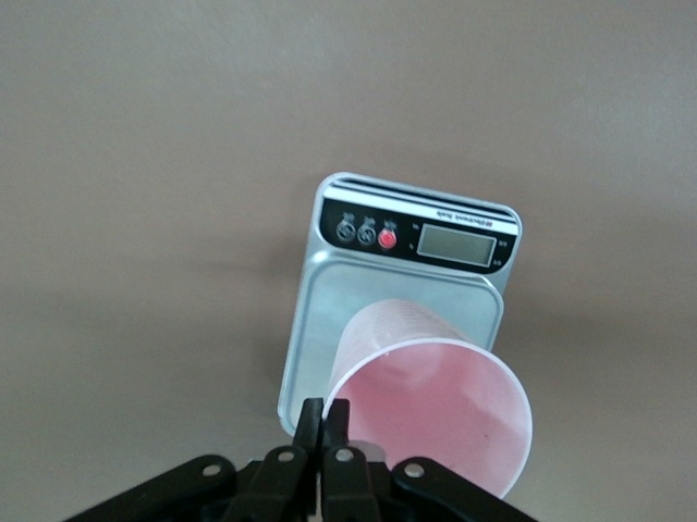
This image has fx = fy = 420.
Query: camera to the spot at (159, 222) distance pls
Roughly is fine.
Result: 292 mm.
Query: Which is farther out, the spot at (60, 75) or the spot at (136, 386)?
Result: The spot at (136, 386).
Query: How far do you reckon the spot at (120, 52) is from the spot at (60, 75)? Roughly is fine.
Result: 40 mm.
